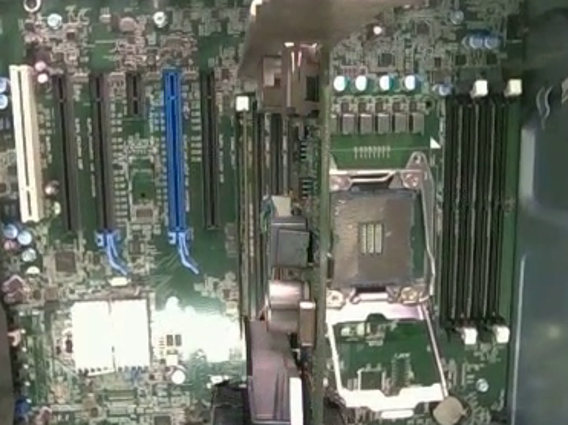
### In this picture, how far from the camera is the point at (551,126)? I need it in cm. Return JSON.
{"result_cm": 34.3}

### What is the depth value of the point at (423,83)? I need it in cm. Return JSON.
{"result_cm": 35.9}

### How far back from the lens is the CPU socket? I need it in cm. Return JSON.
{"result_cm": 36.7}

